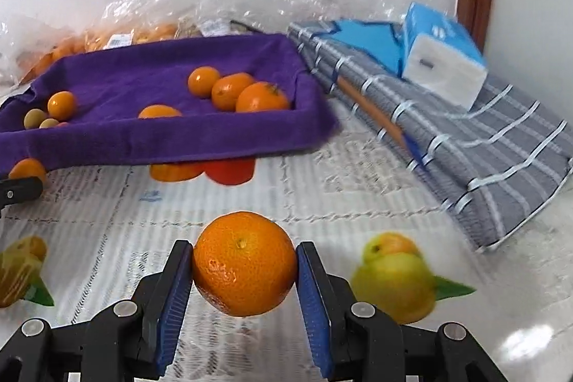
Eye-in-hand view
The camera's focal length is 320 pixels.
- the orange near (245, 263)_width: 1.4 in
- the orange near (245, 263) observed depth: 3.8 in
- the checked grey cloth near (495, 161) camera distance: 7.4 in
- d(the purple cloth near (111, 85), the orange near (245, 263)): 13.4 in
